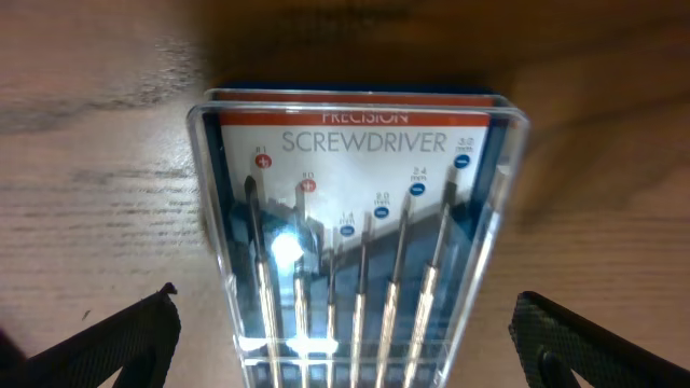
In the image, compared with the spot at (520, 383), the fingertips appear higher.
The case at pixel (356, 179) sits 1.5 inches from the gripper's fingertips.
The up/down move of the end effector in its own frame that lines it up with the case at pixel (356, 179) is 1.4 inches up.
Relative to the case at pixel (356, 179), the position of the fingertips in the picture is lower.
